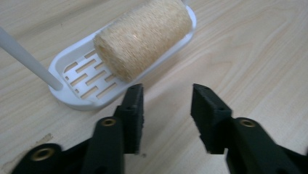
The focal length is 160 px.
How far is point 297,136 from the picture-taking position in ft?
0.467

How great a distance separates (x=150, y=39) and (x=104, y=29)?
0.122 ft

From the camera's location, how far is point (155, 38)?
0.134 metres

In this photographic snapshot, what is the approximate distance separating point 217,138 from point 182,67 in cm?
10.1

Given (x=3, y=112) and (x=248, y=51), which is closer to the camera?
(x=3, y=112)

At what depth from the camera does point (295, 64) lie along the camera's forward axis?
0.177 metres

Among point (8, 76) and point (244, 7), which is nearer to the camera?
point (8, 76)

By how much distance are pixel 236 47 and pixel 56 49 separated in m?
0.201

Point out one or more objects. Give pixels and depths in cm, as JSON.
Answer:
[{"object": "white slotted tray", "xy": [78, 78], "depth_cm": 15.3}]

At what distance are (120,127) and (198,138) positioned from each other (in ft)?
0.304

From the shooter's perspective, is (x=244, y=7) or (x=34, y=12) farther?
(x=244, y=7)

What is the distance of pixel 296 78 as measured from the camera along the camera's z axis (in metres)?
0.168

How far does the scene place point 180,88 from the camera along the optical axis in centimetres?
15.6

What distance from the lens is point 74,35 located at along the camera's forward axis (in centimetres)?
17.7

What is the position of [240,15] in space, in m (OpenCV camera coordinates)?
(0.112, -0.094, 0.204)

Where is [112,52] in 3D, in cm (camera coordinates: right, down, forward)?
(-3.1, -2.6, 12.0)

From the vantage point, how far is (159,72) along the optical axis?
16.3 cm

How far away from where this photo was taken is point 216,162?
0.130m
